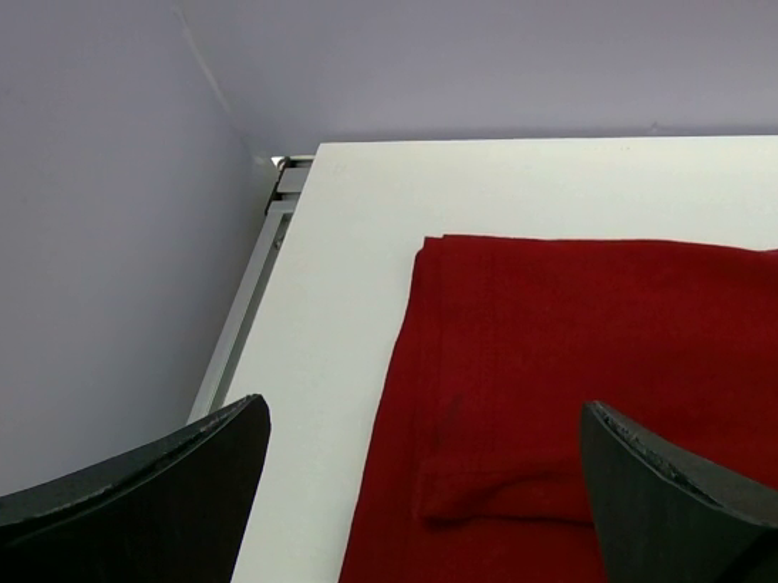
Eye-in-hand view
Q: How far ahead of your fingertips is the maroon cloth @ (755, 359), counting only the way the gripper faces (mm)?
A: about 64 mm
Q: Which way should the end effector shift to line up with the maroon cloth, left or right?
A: right
